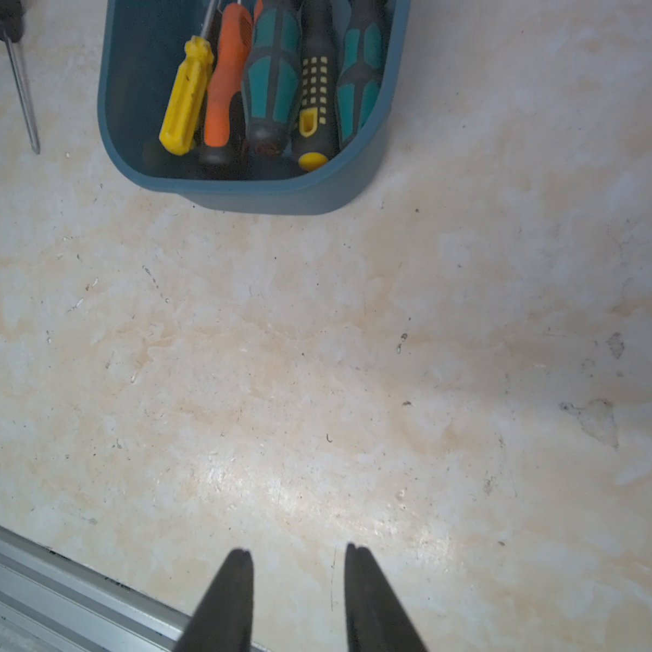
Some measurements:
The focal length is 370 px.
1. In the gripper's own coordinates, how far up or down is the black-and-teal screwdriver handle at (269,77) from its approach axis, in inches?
Up: 4.6 inches
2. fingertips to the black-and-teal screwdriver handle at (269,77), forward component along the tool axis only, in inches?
6.1 inches
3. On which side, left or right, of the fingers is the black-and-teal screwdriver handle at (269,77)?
Left
